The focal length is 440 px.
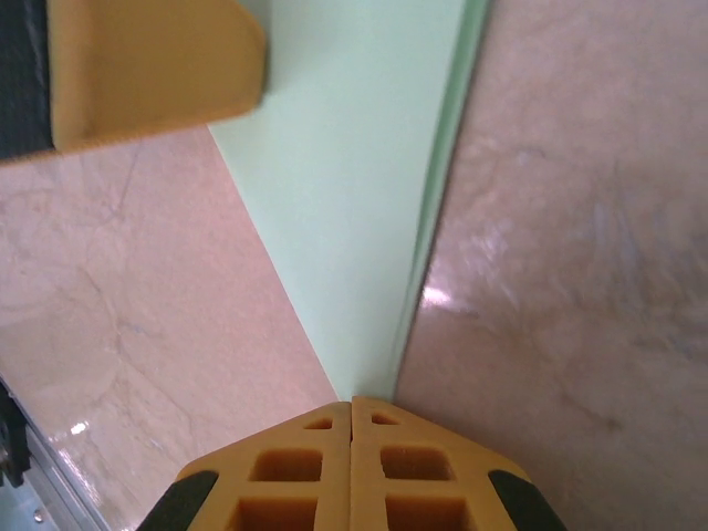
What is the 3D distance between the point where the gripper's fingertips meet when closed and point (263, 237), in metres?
0.045

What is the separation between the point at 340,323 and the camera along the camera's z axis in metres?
0.091

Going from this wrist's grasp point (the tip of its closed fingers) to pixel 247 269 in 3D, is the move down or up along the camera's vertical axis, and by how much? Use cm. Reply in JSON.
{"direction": "up", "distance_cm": 3.2}

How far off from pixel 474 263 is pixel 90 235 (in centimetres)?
14.4

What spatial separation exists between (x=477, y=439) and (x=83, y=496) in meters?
0.255

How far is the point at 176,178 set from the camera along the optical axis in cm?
11.6

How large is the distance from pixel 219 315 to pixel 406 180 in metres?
0.069

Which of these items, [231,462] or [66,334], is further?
[66,334]

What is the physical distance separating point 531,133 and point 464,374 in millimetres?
41

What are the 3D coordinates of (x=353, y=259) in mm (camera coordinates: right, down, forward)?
(0, -1, 85)

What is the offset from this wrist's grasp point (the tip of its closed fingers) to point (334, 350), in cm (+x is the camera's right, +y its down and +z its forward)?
(-0.4, -1.5, 0.1)

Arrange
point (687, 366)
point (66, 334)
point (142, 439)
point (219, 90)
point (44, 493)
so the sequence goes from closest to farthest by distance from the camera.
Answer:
point (687, 366) → point (219, 90) → point (142, 439) → point (66, 334) → point (44, 493)

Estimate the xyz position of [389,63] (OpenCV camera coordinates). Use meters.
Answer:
(0.006, -0.033, 0.071)

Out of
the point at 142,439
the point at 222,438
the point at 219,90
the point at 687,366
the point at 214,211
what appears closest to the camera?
the point at 687,366

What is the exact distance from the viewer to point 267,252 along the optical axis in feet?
0.331

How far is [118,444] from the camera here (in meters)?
0.188

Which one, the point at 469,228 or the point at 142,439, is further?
the point at 142,439

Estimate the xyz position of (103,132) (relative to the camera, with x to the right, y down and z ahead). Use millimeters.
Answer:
(-36, -19, 63)

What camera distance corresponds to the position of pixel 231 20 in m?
0.077

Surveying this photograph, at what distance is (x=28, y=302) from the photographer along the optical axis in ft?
0.731

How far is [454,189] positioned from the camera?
0.070 meters

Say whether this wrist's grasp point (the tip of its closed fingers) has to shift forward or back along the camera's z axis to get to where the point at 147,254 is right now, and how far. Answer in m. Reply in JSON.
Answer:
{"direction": "forward", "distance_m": 0.041}

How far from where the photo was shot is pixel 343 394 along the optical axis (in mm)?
96

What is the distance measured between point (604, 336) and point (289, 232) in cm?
6.2

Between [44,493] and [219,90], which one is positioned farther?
[44,493]

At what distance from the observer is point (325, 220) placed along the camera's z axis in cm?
8.7
